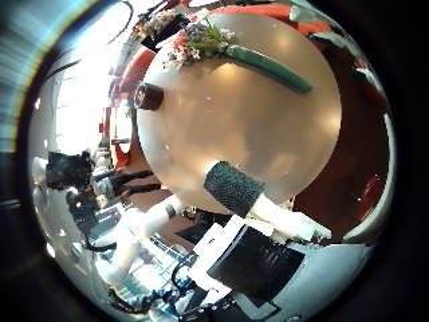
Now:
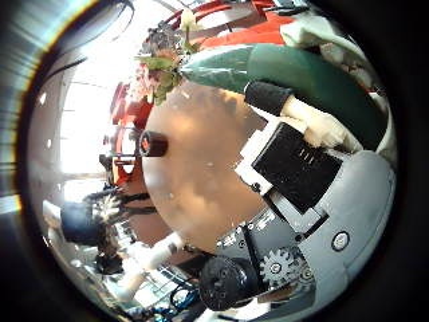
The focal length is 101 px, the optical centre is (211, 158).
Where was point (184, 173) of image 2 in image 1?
[180, 118]
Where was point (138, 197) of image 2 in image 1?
[138, 176]
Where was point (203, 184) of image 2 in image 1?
[201, 124]
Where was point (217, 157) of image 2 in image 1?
[216, 91]
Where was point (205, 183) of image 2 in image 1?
[204, 121]
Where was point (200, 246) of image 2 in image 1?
[200, 204]
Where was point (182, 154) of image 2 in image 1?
[179, 99]
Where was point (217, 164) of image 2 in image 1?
[216, 98]
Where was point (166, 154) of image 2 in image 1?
[162, 106]
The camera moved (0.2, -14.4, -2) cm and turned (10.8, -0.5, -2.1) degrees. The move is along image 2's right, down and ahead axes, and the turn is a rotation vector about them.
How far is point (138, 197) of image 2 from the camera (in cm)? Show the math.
Same point in image 1: (138, 176)
Lens distortion: too large to triangulate
Estimated depth: about 139.5 cm
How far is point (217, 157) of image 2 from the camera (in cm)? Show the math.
Same point in image 1: (216, 91)
Lens distortion: too large to triangulate
Estimated depth: about 32.8 cm
